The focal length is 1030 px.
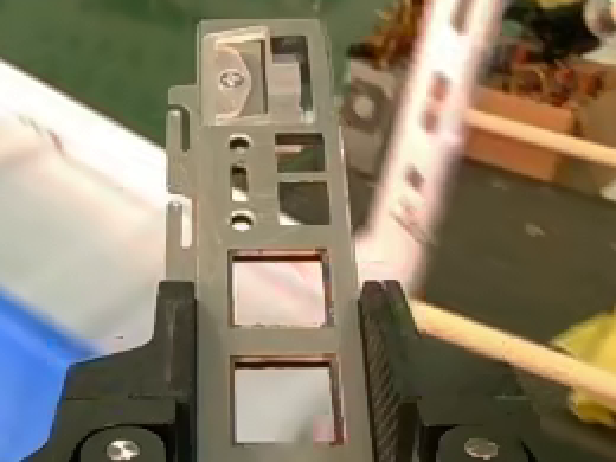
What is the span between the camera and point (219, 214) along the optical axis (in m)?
0.173

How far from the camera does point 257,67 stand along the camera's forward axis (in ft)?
0.647

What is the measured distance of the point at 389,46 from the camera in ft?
5.210

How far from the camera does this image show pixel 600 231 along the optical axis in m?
1.496

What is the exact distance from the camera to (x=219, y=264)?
16.7cm

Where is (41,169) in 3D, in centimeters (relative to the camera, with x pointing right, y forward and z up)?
(-14.7, 55.9, 3.3)

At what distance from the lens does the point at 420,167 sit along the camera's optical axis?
1.707 feet

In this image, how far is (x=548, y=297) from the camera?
4.147ft

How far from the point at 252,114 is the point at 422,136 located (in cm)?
33.7

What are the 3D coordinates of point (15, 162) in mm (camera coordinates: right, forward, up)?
(-160, 557, 37)

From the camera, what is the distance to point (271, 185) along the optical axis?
0.586ft

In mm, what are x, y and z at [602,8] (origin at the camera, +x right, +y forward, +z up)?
(534, 1975, 404)

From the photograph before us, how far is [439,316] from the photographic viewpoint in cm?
105.7
